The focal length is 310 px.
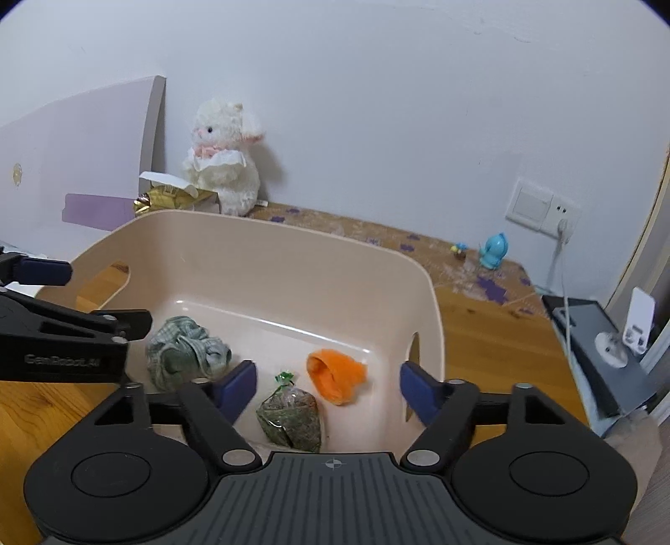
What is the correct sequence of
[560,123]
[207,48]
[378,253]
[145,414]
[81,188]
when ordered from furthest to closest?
[81,188]
[207,48]
[560,123]
[378,253]
[145,414]

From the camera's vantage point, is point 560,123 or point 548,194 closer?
point 560,123

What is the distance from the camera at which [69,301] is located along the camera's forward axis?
7.85 inches

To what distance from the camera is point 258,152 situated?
0.598 m

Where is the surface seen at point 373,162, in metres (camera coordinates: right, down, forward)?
(0.076, -0.254, 0.568)

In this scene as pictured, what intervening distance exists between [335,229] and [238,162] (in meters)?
0.219

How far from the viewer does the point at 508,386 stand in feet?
1.047

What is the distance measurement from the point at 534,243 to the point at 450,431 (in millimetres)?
668

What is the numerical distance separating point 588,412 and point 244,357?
55.6 cm

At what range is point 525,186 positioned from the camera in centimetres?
51.7

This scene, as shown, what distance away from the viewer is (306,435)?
0.734ft

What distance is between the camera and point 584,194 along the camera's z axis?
0.483m

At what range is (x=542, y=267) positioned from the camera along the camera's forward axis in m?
0.600

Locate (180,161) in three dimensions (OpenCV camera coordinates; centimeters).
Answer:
(-36.7, -31.6, 63.5)

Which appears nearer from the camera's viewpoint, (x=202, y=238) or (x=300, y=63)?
(x=202, y=238)

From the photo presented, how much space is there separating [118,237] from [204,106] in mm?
366

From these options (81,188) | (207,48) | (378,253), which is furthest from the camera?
(81,188)

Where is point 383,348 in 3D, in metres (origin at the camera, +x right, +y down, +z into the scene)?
(0.050, 0.056, 0.314)

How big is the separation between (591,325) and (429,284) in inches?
21.87

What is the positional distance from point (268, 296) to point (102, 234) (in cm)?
64.9

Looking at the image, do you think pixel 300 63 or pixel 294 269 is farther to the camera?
pixel 300 63

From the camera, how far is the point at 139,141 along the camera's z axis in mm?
539

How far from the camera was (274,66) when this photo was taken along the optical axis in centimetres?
48.6
